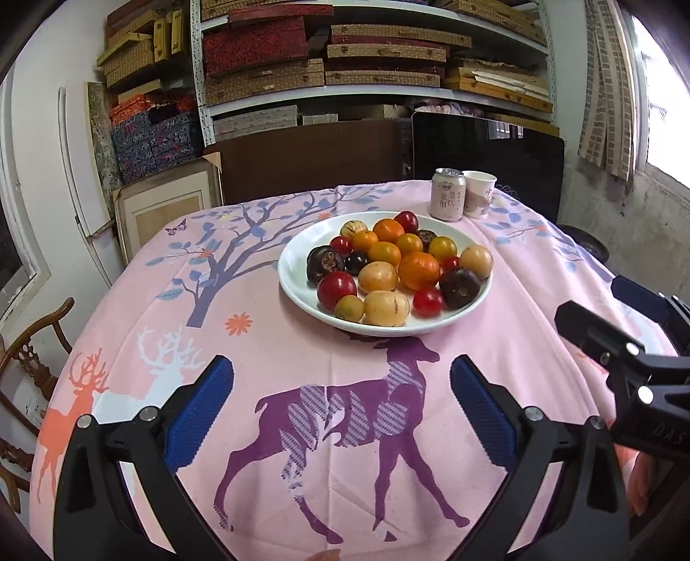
Checking: how far is the spot at pixel (113, 256) from the spot at pixel (351, 133)? (Unit: centimetres) Number only. 136
If you measured straight from the spot at pixel (459, 147) to the spot at pixel (255, 76) with a ruler, what would you get? (Unit: centimetres) Number only. 94
Estimate depth: the spot at pixel (296, 480). (Unit: centimetres) Number only. 15
Which is the more distant of the spot at pixel (474, 84) and the spot at pixel (282, 349)? spot at pixel (474, 84)
Determine whether the spot at pixel (255, 76) is located at a distance greater than 200 centimetres from the camera. No.
